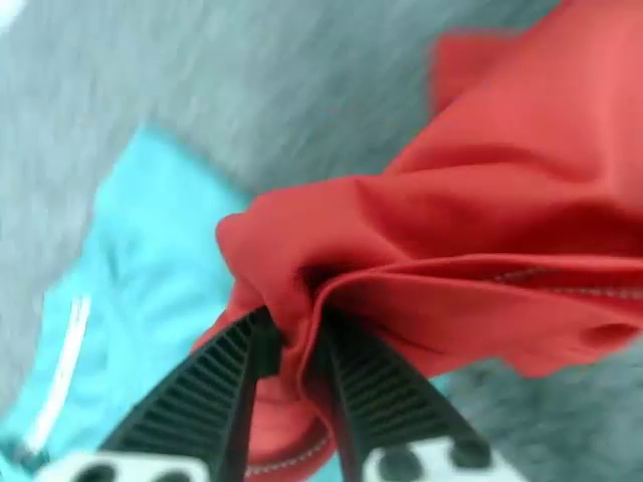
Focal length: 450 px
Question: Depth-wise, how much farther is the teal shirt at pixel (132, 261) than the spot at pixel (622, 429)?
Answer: The depth of the teal shirt at pixel (132, 261) minus the depth of the spot at pixel (622, 429) comes out to 45 millimeters.

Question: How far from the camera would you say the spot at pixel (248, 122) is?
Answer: Seen from the camera, the spot at pixel (248, 122) lies at a depth of 236 millimeters.

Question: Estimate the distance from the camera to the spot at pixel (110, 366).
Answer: The spot at pixel (110, 366) appears at a camera distance of 259 millimeters.

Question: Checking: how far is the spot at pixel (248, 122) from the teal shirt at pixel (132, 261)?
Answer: The spot at pixel (248, 122) and the teal shirt at pixel (132, 261) are 101 millimeters apart.

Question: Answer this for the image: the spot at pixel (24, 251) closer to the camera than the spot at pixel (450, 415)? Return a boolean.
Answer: false

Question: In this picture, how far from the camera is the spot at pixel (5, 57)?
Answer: The distance from the camera to the spot at pixel (5, 57) is 266 millimeters.

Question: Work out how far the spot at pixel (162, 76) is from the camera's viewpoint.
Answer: Relative to the camera, the spot at pixel (162, 76) sits at a depth of 245 millimeters.

